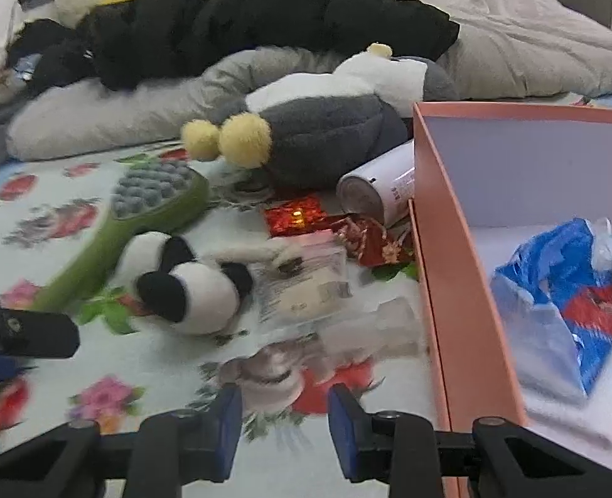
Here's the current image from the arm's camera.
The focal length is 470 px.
Guess how far the spot at x=584, y=244 is from the lens.
A: 215 mm
B: 450 mm
C: 311 mm
C
Which one is more distant from the lens: the spot at x=200, y=43 or the spot at x=384, y=348?
A: the spot at x=200, y=43
B: the spot at x=384, y=348
A
The spot at x=83, y=8 and the spot at x=384, y=348: distance?
A: 1169 mm
B: 406 mm
C: 689 mm
D: 1985 mm
D
How much more distant from the viewpoint is the spot at x=83, y=8 than the spot at x=264, y=34?
A: 1421 mm
B: 1002 mm
B
